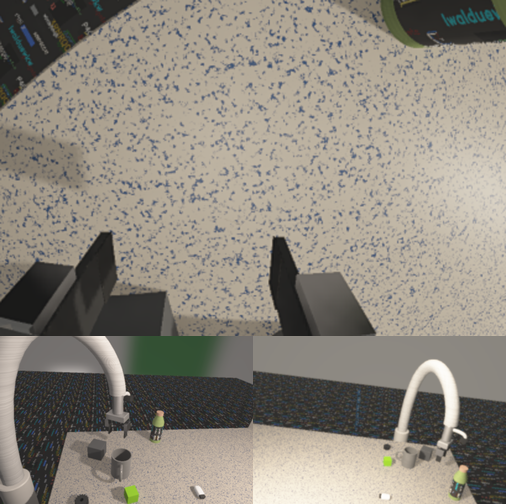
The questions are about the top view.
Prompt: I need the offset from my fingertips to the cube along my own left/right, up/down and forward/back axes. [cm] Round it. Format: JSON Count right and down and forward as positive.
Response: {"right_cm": -4, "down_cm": 6, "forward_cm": 2}

